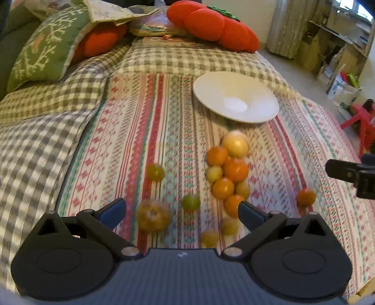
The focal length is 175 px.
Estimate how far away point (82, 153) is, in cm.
29.5
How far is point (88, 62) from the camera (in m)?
0.390
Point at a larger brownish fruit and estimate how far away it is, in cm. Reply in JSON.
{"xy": [153, 215], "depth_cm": 20.8}
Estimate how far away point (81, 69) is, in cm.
35.8
